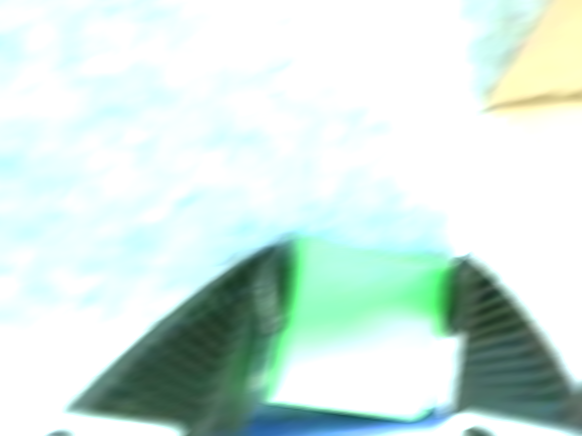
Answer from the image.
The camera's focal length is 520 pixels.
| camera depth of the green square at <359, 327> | 0.10 m |
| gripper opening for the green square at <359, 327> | 0.03 m |
